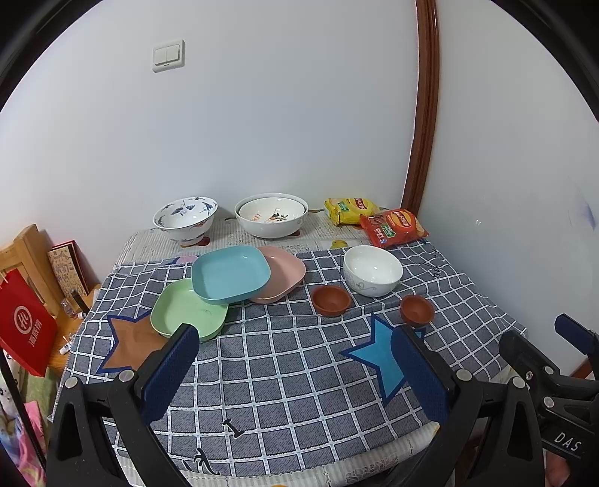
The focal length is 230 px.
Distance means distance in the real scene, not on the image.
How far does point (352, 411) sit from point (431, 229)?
716 mm

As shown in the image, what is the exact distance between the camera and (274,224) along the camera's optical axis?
53.0 centimetres

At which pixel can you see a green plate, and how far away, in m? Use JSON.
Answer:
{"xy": [187, 311], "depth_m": 0.386}

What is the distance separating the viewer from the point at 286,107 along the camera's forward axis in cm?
54.6

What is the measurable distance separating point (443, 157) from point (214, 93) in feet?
2.416

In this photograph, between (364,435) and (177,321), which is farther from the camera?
(177,321)

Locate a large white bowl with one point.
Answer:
[271,219]

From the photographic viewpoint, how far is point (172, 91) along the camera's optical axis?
0.432 metres

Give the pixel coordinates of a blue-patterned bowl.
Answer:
(186, 219)

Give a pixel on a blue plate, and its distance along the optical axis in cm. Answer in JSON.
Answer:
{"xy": [230, 273], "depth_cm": 43.2}

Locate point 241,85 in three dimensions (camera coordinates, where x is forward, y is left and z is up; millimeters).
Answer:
(478, 147, 474)

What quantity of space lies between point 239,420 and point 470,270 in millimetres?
735

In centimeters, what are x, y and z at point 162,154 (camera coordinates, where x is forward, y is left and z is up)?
(52.7, 38.2, 30.2)

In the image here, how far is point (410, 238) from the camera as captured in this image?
0.581 m

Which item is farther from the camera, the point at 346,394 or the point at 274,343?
the point at 274,343

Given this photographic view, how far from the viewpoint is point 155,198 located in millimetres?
589

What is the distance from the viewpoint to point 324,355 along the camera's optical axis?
33.5 cm

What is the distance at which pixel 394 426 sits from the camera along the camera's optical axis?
23.7 centimetres

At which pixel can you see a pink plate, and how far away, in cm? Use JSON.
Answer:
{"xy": [282, 275], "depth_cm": 47.3}

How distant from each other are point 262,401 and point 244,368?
59mm

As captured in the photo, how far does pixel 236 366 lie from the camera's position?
1.027ft

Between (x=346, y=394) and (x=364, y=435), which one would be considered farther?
(x=346, y=394)
